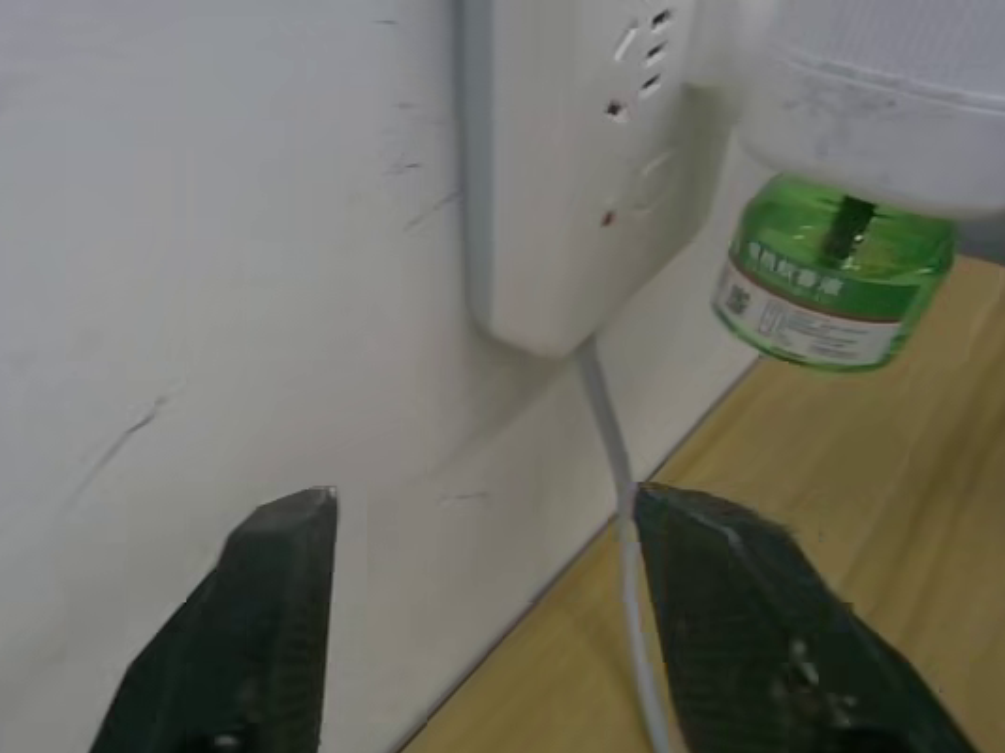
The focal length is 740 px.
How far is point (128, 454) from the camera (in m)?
0.137
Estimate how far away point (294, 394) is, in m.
0.163
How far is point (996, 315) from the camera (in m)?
0.485
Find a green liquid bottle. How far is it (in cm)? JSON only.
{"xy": [836, 270], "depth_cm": 15.6}
